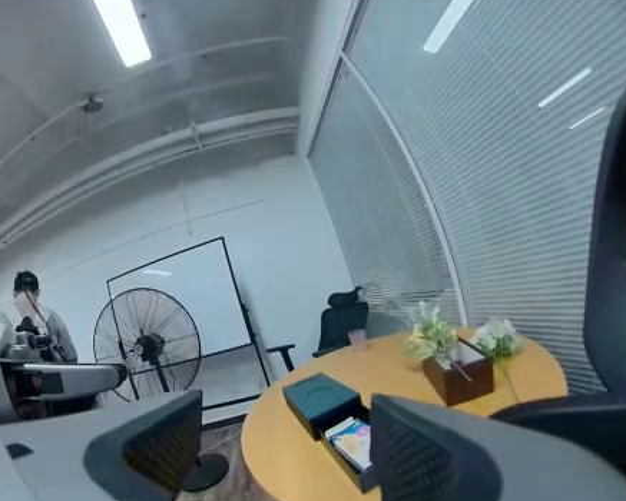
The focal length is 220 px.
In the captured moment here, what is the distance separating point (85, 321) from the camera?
56.74 inches

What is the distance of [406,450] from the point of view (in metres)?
0.05

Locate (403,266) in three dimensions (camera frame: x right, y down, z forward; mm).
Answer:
(528, 85, 1242)

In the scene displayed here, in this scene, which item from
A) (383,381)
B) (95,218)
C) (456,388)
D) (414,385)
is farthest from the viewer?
(95,218)

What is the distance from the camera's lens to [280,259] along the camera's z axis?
201.5 cm

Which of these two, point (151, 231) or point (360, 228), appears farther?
point (151, 231)

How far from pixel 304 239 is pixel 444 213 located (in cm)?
137.8

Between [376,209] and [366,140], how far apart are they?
1.377ft

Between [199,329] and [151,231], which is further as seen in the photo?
[151,231]

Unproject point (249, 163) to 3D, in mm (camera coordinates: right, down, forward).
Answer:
(-664, -969, 2283)

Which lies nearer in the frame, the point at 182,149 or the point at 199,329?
the point at 199,329

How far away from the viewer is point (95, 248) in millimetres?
1679

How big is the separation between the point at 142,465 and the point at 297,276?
1970 millimetres

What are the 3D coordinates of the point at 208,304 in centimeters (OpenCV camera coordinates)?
(-78.8, 39.3, 147.2)

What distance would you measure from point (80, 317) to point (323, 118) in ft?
9.98

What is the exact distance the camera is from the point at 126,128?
5.446 feet

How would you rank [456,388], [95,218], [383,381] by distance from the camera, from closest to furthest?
[456,388], [383,381], [95,218]

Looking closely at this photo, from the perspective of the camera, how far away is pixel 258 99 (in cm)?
210.3

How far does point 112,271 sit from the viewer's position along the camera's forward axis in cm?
166.3

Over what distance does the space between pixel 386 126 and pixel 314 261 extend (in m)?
1.28

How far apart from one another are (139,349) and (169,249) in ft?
3.69

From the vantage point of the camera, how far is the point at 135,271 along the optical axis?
1.42 meters

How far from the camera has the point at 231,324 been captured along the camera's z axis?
4.812 ft
